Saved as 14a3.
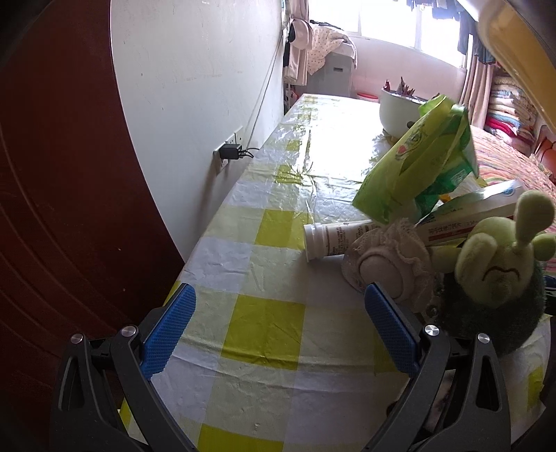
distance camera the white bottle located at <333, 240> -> 0.176m.
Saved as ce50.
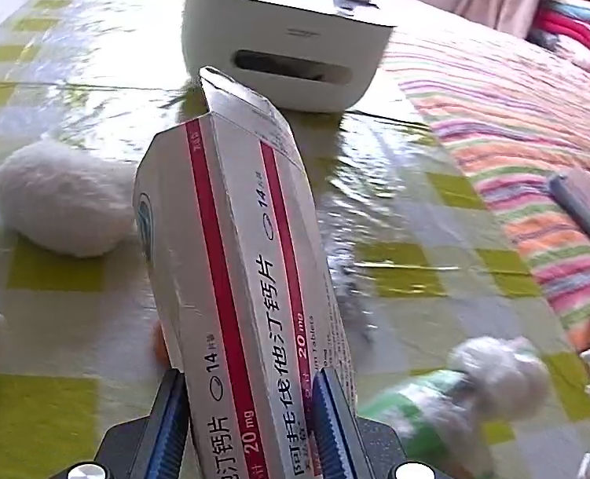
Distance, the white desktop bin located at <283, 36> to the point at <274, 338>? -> 0.352m.
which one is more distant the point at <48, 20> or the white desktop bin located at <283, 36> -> The point at <48, 20>.
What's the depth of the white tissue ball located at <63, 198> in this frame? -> 0.239m.
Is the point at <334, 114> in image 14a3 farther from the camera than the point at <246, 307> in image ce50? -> Yes.
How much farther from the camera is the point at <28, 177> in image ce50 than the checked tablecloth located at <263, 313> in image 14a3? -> 0.080m.
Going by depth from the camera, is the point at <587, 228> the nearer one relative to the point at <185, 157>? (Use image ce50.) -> No.
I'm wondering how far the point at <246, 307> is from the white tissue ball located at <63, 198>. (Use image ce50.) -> 0.177m.
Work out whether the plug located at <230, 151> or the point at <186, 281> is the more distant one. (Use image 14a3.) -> The plug located at <230, 151>.
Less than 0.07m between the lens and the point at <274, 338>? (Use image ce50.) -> No.
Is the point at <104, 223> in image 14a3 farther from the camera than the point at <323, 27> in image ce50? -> No.
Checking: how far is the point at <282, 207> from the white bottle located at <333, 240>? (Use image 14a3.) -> 0.092m.
